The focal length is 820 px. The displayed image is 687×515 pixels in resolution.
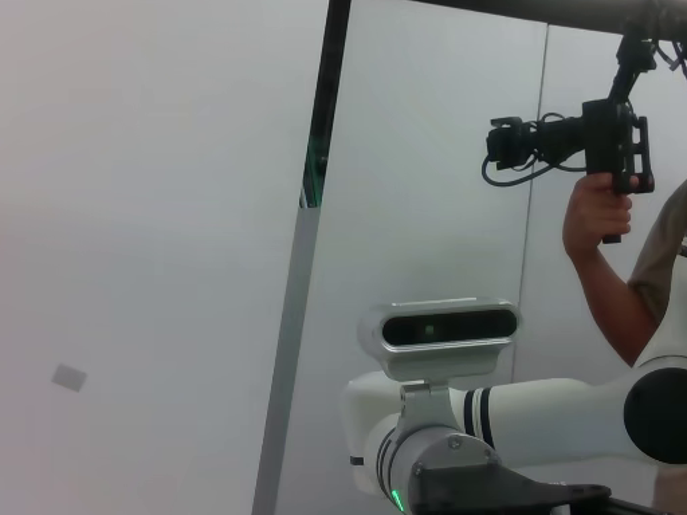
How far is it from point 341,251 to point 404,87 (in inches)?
12.88

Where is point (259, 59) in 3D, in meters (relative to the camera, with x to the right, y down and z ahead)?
(-0.089, -0.211, 0.876)

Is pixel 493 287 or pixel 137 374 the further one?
pixel 493 287

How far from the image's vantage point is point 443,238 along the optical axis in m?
1.428

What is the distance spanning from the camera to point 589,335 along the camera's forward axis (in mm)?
1426

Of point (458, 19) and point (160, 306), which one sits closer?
point (160, 306)

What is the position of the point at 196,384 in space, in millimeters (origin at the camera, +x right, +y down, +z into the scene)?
(-152, 132, 851)

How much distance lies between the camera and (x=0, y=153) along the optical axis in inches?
32.96

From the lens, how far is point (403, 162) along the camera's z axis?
1447 millimetres

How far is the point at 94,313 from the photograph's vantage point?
2.767ft

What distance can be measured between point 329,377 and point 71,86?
0.694 m

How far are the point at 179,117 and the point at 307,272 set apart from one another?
1.893ft

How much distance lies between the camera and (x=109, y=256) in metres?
0.849

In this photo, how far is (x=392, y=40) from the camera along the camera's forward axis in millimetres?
1500

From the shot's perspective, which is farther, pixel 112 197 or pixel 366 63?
pixel 366 63

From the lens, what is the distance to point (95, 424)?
2.738 ft

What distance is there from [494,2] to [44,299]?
326.0cm

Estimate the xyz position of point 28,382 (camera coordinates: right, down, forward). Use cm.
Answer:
(-31.4, 12.5, 82.9)

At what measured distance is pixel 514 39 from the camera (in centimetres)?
152.4

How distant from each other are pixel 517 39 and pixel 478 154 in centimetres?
24.4

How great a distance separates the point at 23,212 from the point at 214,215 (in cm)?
18.8
